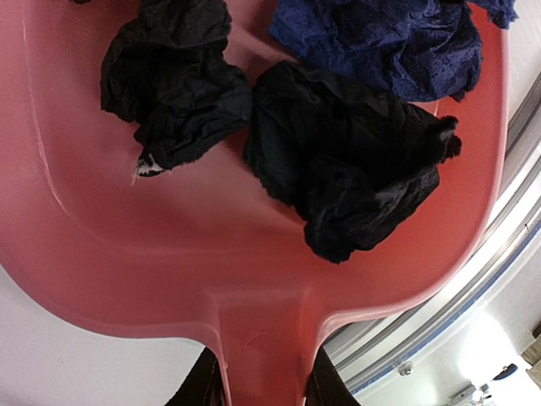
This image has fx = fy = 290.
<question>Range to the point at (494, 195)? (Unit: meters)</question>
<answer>0.065 metres</answer>
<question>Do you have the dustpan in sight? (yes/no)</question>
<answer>yes</answer>
